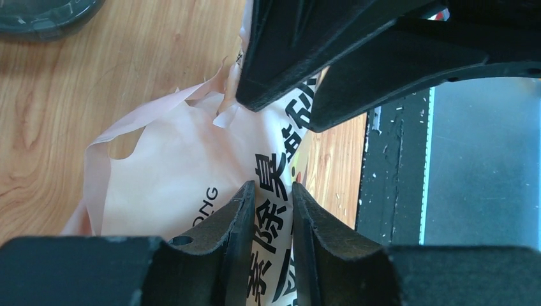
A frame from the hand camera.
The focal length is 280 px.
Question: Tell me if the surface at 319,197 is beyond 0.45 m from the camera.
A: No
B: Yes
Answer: A: No

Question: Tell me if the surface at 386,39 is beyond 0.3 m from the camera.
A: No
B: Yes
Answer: A: No

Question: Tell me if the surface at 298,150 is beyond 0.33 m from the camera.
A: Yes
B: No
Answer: B: No

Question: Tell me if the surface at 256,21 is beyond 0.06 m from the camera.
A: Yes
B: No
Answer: A: Yes

